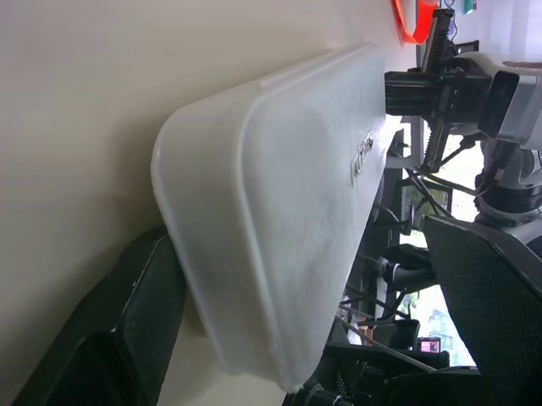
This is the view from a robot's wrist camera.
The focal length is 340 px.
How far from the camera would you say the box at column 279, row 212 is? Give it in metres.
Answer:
around 0.074 m
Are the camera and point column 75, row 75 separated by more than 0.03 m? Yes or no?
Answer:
yes
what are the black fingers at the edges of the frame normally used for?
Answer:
They're gripper fingers, used to grasp and hold objects.
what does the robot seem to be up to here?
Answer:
reaching to grip a white container
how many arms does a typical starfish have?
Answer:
five
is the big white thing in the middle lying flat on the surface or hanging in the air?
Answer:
It's resting on the pale surface.
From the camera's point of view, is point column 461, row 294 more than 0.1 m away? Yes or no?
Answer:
no
